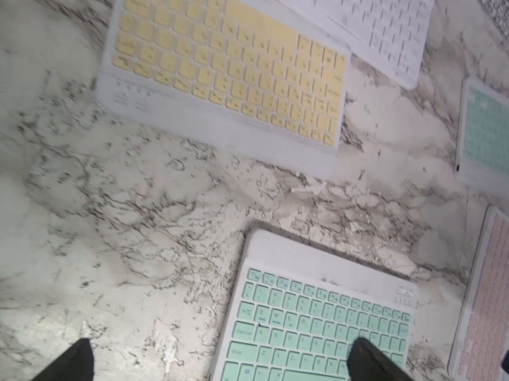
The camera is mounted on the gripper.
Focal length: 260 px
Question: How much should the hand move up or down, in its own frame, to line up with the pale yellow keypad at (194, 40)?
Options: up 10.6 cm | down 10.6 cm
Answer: up 10.6 cm

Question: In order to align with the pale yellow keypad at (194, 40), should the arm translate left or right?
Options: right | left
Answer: left

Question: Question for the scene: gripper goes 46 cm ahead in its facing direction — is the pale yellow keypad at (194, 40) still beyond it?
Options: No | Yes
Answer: No

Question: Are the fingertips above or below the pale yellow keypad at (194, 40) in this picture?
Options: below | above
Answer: below

